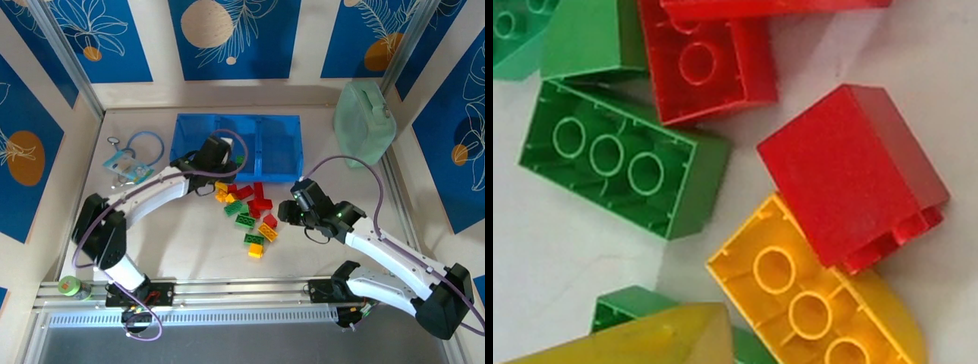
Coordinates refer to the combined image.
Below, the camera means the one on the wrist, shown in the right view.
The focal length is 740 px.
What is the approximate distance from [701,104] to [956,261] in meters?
0.09

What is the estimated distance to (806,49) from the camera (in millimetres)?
227

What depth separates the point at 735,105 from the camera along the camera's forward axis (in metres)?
0.22

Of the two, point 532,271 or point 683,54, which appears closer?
point 683,54

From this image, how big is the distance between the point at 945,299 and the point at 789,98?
0.251 feet

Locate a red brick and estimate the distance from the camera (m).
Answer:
(851, 175), 0.191 m

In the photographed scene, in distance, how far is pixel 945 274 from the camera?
21.0 centimetres

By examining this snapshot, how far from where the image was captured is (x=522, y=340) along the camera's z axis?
29.4cm

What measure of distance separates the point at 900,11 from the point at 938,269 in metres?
0.08

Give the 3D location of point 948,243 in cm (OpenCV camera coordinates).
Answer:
(6.1, 1.8, 20.9)

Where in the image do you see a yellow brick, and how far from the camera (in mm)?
(817, 317), 212 mm

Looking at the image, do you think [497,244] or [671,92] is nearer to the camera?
[671,92]

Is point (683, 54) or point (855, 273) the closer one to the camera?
point (855, 273)

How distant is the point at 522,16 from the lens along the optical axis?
259 millimetres

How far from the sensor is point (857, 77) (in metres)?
0.22

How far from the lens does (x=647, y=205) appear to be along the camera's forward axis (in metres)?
0.24

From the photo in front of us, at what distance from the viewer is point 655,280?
0.859ft

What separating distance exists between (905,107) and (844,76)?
0.02m

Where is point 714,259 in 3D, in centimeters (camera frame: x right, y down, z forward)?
(-0.5, 2.2, 22.2)
